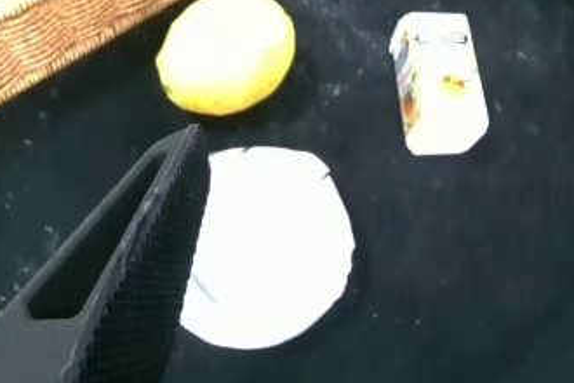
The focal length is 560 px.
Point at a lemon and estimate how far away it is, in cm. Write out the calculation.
Pixel: (228, 51)
Edges: (175, 104), (276, 3)
Size in the image = √((276 - 175)² + (104 - 3)²) = 143 px
Actual size ≈ 7.9 cm
Depth = focal length · actual size / size in the image = 560 · 7.9 / 143 = 30.9 cm
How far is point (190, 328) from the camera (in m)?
0.286
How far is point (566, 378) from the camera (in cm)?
32.0
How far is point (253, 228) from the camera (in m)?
0.293
